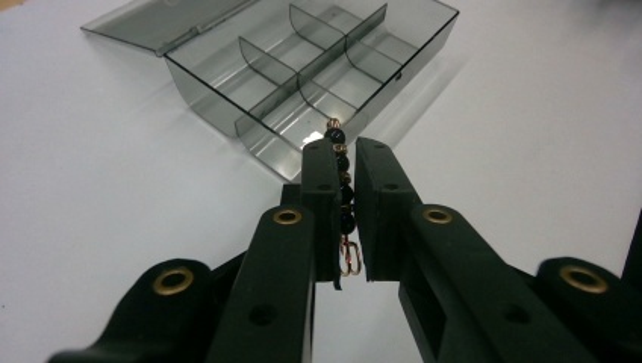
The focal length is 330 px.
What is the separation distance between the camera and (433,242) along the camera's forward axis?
0.221ft

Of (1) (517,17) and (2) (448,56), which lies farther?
(1) (517,17)

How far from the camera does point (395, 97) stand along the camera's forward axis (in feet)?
0.868

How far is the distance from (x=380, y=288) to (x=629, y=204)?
0.613 ft

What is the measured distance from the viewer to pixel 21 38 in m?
0.272

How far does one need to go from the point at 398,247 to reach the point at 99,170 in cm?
21.2

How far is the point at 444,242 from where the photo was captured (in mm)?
67

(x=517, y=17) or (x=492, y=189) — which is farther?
(x=517, y=17)

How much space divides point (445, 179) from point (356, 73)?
0.363ft

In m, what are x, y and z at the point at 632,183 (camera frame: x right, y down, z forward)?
(0.223, 0.001, 0.234)

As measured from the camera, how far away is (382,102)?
0.232 m

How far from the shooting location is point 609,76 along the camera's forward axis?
0.963 ft

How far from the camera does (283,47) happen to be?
28.1 cm

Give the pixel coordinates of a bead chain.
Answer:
(345, 194)

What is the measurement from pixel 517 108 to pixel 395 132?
0.108 m

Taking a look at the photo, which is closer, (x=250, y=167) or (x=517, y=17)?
(x=250, y=167)

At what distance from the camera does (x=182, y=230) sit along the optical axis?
0.197 meters

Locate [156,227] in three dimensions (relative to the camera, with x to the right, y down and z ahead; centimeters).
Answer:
(-9.9, 2.8, 19.8)
